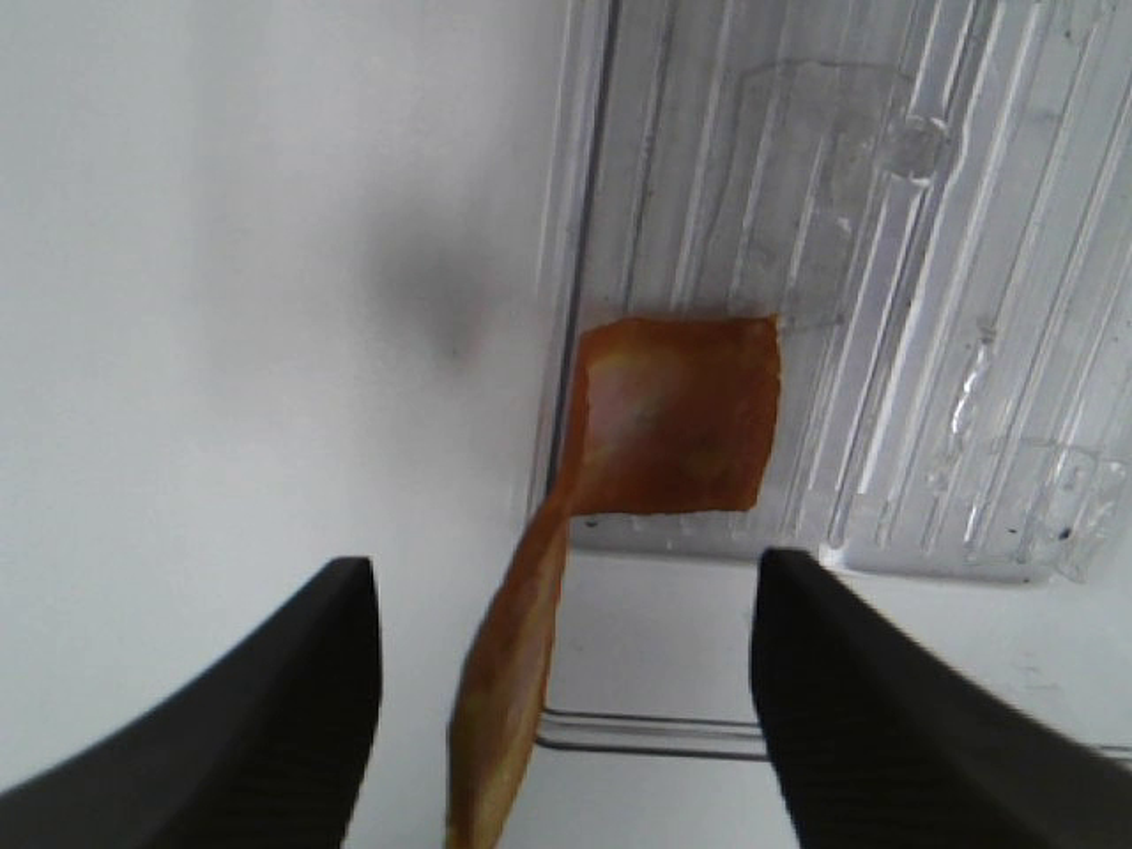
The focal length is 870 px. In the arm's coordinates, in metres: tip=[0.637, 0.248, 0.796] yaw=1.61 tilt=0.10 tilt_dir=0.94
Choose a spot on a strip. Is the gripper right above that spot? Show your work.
Strip: at (673, 416)
Going straight down, the gripper lands at: (534, 407)
Offset right in the image ≈ 0.028 m
Offset up in the image ≈ 0.001 m
Image right, in the arm's axes = (cos(yaw), sin(yaw)) = (cos(1.61), sin(1.61)) = (-0.039, 0.999)
Image up, in the arm's axes = (-sin(yaw), cos(yaw)) = (-0.999, -0.039)
Move = offset right × image right + offset up × image up = 0.028 × (-0.039, 0.999) + 0.001 × (-0.999, -0.039) = (-0.002, 0.028) m
Goal = tip + move = (0.637, 0.248) + (-0.002, 0.028) = (0.635, 0.276) m
Distance to move = √((-0.002)² + 0.028²) = 0.028 m
Lined up (within 0.02 m)? 0.028 ≥ 0.02, so no
